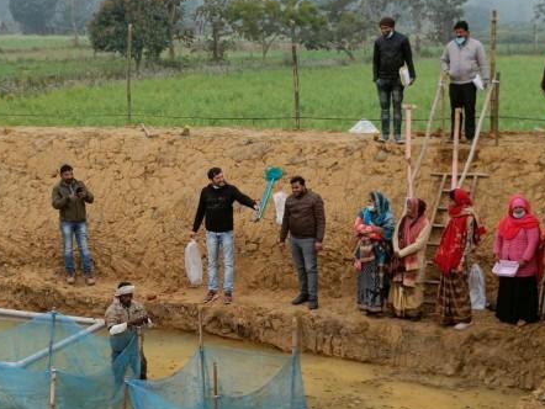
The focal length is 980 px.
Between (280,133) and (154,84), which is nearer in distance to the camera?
(280,133)

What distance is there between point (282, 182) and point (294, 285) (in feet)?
4.80

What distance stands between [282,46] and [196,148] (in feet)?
119

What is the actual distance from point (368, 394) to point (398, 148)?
3.79m

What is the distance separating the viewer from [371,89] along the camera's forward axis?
22.2 meters

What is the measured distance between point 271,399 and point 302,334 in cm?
282

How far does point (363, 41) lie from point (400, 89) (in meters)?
30.6

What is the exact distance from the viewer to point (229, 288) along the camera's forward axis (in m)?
11.5

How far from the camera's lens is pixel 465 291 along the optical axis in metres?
10.3

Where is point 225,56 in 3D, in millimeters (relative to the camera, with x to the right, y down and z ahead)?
(-1809, -5662, 37181)

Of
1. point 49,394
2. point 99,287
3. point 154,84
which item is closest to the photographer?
point 49,394

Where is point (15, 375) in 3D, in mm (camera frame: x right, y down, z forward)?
(-2305, 1532, 8697)

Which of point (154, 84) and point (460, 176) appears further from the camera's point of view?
point (154, 84)

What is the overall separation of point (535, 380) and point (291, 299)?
3.06 meters

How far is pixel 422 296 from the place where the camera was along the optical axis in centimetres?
1064

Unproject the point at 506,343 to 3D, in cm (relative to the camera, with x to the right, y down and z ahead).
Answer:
(240, 142, 1013)

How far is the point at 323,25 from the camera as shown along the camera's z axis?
38.0m

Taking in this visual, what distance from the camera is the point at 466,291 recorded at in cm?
1028

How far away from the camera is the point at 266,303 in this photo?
1158cm

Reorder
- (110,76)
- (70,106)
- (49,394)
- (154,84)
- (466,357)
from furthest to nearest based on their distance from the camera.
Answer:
1. (110,76)
2. (154,84)
3. (70,106)
4. (466,357)
5. (49,394)

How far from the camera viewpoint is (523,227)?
9.84 meters

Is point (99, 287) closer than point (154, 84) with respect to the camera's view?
Yes

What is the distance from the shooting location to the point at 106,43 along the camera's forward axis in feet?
106
